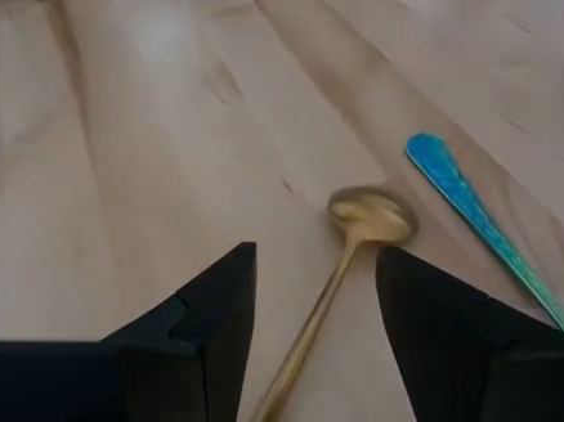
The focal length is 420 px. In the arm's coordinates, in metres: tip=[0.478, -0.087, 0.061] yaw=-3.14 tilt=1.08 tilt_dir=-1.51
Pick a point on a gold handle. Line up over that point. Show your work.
Gold handle: pixel (278, 390)
Going straight down, the gripper lands at: (331, 355)
Offset right in the picture ≈ -0.020 m
Offset up in the picture ≈ -0.012 m
Picture right, in the arm's axes = (cos(yaw), sin(yaw)) = (cos(-3.14), sin(-3.14)) = (-1.000, -0.002)
Picture up, in the arm's axes = (-sin(yaw), cos(yaw)) = (0.002, -1.000)
Move = offset right × picture right + offset up × picture up = -0.020 × (-1.000, -0.002) + (-0.012) × (0.002, -1.000) = (0.020, 0.012) m
New position = tip + move = (0.478, -0.087) + (0.020, 0.012) = (0.498, -0.075) m
Length of the move = √(0.020² + 0.012²) = 0.023 m
Lined up before moving (within 0.02 m)? 0.023 ≥ 0.02, so no
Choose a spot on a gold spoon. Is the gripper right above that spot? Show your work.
Gold spoon: pixel (374, 215)
Going straight down, the gripper lands at: (331, 355)
Offset right in the picture ≈ 0.023 m
Offset up in the picture ≈ 0.058 m
Picture right, in the arm's axes = (cos(yaw), sin(yaw)) = (cos(-3.14), sin(-3.14)) = (-1.000, -0.002)
Picture up, in the arm's axes = (-sin(yaw), cos(yaw)) = (0.002, -1.000)
Move = offset right × picture right + offset up × picture up = 0.023 × (-1.000, -0.002) + 0.058 × (0.002, -1.000) = (-0.023, -0.058) m
New position = tip + move = (0.478, -0.087) + (-0.023, -0.058) = (0.455, -0.145) m
Length of the move = √((-0.023)² + (-0.058)²) = 0.062 m
Lined up (within 0.02 m)? 0.062 ≥ 0.02, so no
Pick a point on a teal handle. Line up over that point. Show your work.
Teal handle: pixel (428, 151)
Going straight down, the gripper lands at: (331, 355)
Offset right in the picture ≈ 0.056 m
Offset up in the picture ≈ 0.098 m
Picture right, in the arm's axes = (cos(yaw), sin(yaw)) = (cos(-3.14), sin(-3.14)) = (-1.000, -0.002)
Picture up, in the arm's axes = (-sin(yaw), cos(yaw)) = (0.002, -1.000)
Move = offset right × picture right + offset up × picture up = 0.056 × (-1.000, -0.002) + 0.098 × (0.002, -1.000) = (-0.056, -0.098) m
New position = tip + move = (0.478, -0.087) + (-0.056, -0.098) = (0.422, -0.185) m
Length of the move = √((-0.056)² + (-0.098)²) = 0.113 m
Lined up before moving (within 0.02 m)? 0.113 ≥ 0.02, so no
